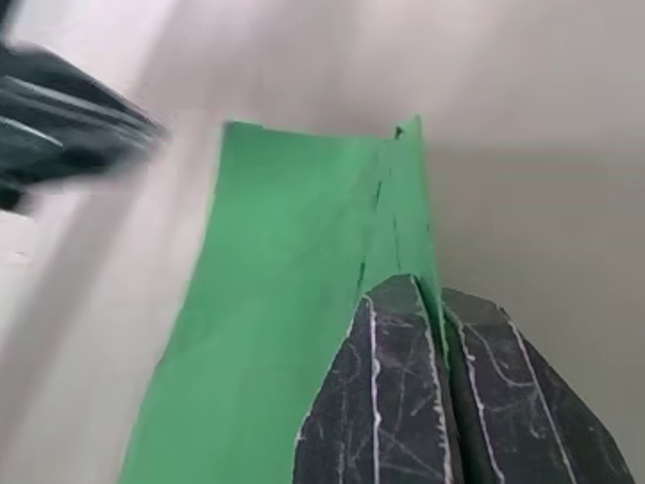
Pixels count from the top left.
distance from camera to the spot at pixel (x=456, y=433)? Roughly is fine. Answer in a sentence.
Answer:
The spot at pixel (x=456, y=433) sits 0.06m from the camera.
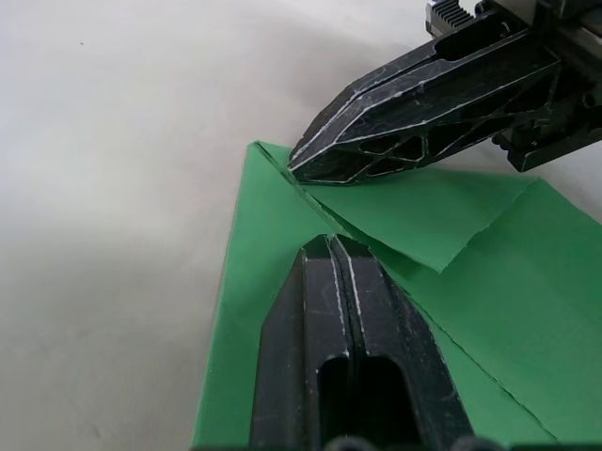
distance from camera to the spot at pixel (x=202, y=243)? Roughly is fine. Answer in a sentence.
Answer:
The spot at pixel (x=202, y=243) sits 0.11m from the camera.
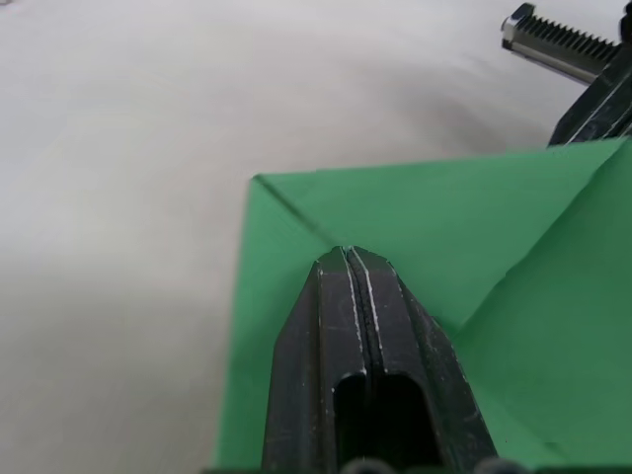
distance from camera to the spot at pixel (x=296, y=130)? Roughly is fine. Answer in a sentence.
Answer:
The spot at pixel (x=296, y=130) sits 0.15m from the camera.
